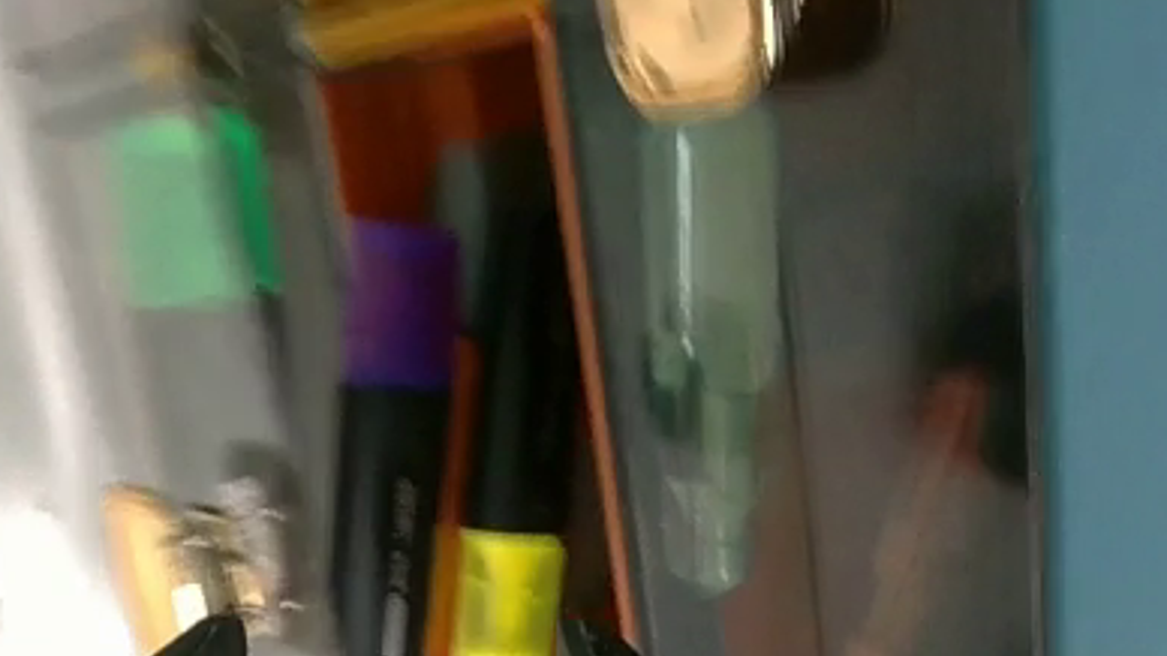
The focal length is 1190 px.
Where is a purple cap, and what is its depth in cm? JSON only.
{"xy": [398, 317], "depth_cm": 23.8}
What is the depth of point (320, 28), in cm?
23.3
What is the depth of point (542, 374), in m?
0.27
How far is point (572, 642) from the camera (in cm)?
13.1
